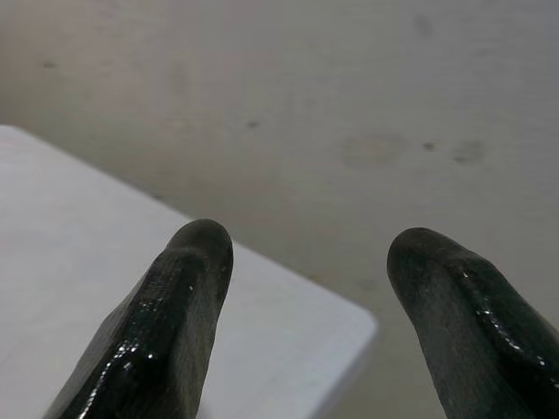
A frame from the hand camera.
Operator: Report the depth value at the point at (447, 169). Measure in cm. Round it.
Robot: 38
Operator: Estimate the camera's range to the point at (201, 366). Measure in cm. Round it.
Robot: 8
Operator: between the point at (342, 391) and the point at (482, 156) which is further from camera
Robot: point at (482, 156)
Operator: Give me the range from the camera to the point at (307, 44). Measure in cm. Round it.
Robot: 44
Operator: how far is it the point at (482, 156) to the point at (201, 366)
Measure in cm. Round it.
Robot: 36
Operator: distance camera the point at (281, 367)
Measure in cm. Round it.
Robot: 25
